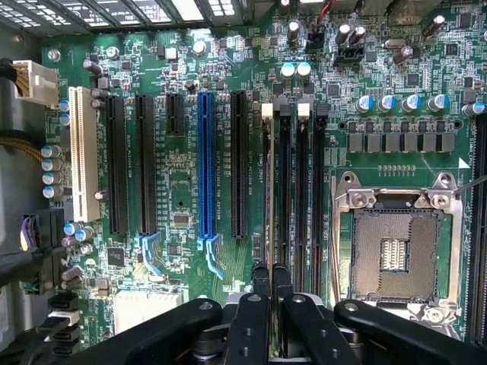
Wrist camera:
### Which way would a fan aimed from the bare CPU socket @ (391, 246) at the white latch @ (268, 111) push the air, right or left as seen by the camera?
left

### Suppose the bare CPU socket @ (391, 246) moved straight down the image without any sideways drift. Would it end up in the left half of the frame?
no

